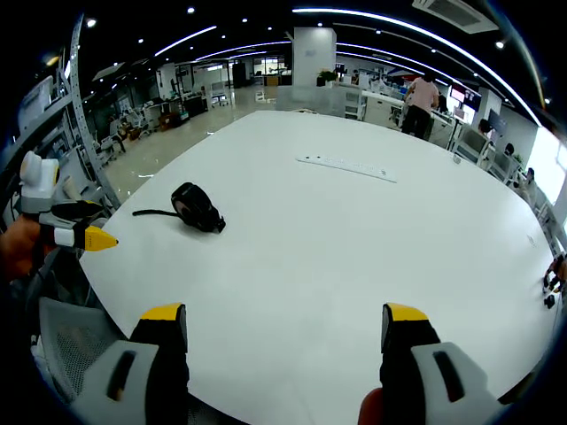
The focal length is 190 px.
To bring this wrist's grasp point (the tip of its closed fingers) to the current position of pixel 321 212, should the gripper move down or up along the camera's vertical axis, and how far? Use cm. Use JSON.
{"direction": "up", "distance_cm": 7.5}

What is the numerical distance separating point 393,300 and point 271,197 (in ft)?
1.036

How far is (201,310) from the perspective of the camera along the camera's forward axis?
0.754 ft

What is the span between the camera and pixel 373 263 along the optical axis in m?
0.285

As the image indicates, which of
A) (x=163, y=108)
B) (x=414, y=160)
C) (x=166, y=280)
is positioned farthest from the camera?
(x=163, y=108)

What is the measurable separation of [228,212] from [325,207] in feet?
0.662

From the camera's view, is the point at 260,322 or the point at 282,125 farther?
the point at 282,125

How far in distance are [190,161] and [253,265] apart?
465 millimetres

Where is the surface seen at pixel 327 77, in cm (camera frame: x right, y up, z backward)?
(80.5, 285.6, -294.1)

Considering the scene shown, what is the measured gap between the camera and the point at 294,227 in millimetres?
344

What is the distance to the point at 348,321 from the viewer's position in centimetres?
22.0

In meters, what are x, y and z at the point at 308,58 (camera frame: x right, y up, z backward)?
(0.622, 4.696, -3.992)

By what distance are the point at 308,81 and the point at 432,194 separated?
566.7cm

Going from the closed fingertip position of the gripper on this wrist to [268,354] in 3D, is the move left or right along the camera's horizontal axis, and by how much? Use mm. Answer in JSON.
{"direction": "left", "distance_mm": 28}

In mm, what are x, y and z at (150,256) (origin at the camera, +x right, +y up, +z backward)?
(-270, -74, -290)

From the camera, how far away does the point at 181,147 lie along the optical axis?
8.830 ft

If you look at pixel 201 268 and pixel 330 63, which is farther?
pixel 330 63

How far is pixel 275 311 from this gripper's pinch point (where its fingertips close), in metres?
0.130

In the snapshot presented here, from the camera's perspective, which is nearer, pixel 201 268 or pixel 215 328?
pixel 215 328

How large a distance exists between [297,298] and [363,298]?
0.099 m

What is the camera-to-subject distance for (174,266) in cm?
28.0

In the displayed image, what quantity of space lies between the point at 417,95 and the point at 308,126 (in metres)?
2.492

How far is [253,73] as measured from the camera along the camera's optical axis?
5.052m

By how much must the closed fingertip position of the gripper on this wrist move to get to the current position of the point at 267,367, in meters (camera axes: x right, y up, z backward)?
(-0.030, -0.124, -0.053)

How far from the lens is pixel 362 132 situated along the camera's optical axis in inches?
29.52

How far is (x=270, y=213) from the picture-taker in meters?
0.370

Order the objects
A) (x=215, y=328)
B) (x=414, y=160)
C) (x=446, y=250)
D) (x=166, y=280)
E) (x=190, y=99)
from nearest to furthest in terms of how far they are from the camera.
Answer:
(x=215, y=328) < (x=166, y=280) < (x=446, y=250) < (x=414, y=160) < (x=190, y=99)
